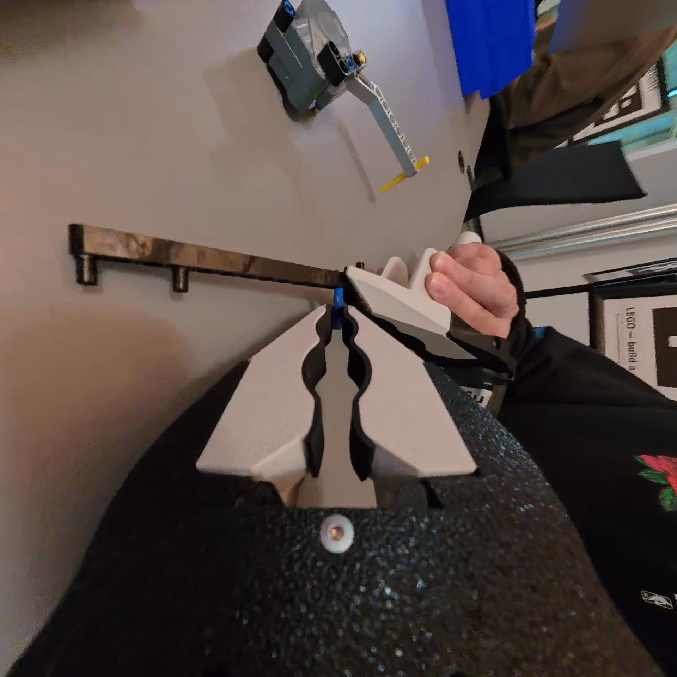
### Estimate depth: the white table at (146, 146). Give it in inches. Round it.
4 inches

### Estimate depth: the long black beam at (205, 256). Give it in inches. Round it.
4 inches

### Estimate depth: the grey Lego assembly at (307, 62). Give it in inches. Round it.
5 inches

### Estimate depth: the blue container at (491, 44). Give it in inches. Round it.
17 inches

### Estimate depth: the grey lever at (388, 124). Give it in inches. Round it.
7 inches

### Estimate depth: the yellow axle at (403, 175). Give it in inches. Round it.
8 inches

